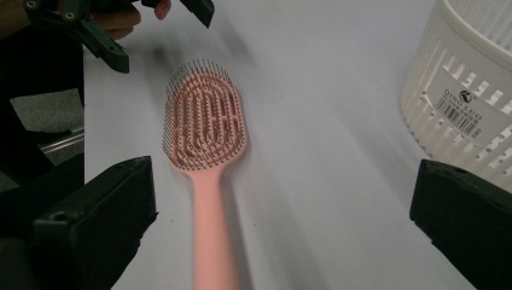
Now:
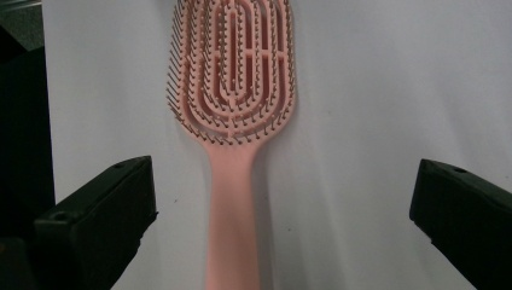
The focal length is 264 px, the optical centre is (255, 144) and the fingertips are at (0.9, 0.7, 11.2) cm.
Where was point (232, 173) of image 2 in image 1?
[207, 186]
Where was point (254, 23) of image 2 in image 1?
[215, 103]
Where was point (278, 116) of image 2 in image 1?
[235, 149]
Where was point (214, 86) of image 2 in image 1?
[193, 140]
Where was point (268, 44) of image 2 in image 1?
[225, 112]
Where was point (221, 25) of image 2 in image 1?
[196, 107]
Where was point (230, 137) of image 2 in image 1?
[204, 164]
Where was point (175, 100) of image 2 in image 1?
[169, 150]
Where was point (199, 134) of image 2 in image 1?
[185, 167]
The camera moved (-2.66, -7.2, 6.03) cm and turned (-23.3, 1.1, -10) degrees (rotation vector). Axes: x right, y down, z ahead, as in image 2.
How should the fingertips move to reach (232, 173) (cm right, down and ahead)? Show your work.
Match in image 1: (207, 186)
Lens distortion: small
Corrected for the turn = (207, 186) rotated by (23.3, -1.1, 10) degrees = (203, 68)
Shift in y = 68 − 173 = -105 px
Pixels from centre = 68 − 144 = -76 px
Depth = (focal length × move down − pixels from centre × move ahead) ÷ shift = (264 × (-7.2) − (-76) × 6.03) ÷ (-105) = (-1900.8 − (-458.28)) ÷ (-105) = -1442.52 ÷ (-105) = 13.7 cm
Right of the camera = (x − centre x) × depth ÷ focal length = (232 − 255) × 13.7 ÷ 264 = -1.2 cm
Down from the camera = (y − centre y) × depth ÷ focal length = (173 − 144) × 13.7 ÷ 264 = 1.5 cm
From the fingertips = (right, down, depth) − fingertips = (-1.2, 1.5, 13.7) − (0.9, 0.7, 11.2) = (-2.1, 0.8, 2.5) cm
Would closing now pinch that exact spot? no
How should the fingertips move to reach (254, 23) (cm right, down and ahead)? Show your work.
Match in image 1: (215, 103)
Lens distortion: small
Corrected for the turn = (215, 103) rotated by (23.3, -1.1, 10) degrees = (222, -30)
Shift in y = -30 − 23 = -53 px
Pixels from centre = -30 − 144 = -174 px
Depth = (focal length × move down − pixels from centre × move ahead) ÷ shift = (264 × (-7.2) − (-174) × 6.03) ÷ (-53) = (-1900.8 − (-1049.22)) ÷ (-53) = -851.58 ÷ (-53) = 16.1 cm
Right of the camera = (x − centre x) × depth ÷ focal length = (254 − 255) × 16.1 ÷ 264 = -0.1 cm
Down from the camera = (y − centre y) × depth ÷ focal length = (23 − 144) × 16.1 ÷ 264 = -7.4 cm
From the fingertips = (right, down, depth) − fingertips = (-0.1, -7.4, 16.1) − (0.9, 0.7, 11.2) = (-1.0, -8.1, 4.9) cm
Would closing now pinch that exact spot? no
